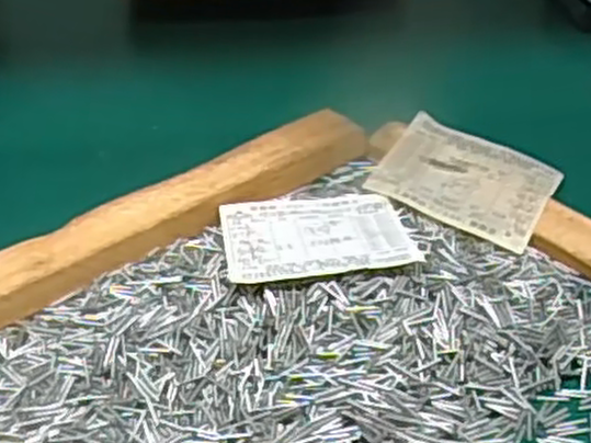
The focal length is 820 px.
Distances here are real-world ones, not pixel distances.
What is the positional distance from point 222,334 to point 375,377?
0.087 metres

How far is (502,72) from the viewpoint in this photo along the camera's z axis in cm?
71.9

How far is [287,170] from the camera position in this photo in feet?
1.793

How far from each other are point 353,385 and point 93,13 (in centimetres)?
50.3

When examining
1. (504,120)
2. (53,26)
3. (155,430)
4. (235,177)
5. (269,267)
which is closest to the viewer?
(155,430)

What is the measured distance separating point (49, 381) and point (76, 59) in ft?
1.397

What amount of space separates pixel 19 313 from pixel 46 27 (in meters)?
0.395

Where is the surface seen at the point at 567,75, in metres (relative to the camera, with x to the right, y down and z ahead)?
(0.224, -0.120, 0.686)

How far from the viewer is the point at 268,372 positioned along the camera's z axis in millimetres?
435

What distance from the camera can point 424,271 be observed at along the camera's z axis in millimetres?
482

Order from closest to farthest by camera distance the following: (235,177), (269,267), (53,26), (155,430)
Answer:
(155,430) → (269,267) → (235,177) → (53,26)

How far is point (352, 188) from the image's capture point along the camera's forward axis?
0.553m

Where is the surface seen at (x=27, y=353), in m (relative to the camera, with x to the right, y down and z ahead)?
(-0.146, 0.072, 0.446)

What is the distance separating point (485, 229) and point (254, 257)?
0.491ft

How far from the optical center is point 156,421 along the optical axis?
0.417m

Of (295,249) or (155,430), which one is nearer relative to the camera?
(155,430)

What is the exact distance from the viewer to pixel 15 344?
1.490 ft

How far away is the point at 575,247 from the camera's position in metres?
0.508

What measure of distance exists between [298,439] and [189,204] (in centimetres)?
18.1

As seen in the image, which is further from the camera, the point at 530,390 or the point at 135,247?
the point at 135,247

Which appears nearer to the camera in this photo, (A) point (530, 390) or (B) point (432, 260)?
(A) point (530, 390)

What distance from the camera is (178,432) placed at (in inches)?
16.21

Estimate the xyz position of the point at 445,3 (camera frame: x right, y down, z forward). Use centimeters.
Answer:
(14.4, -20.9, 79.5)
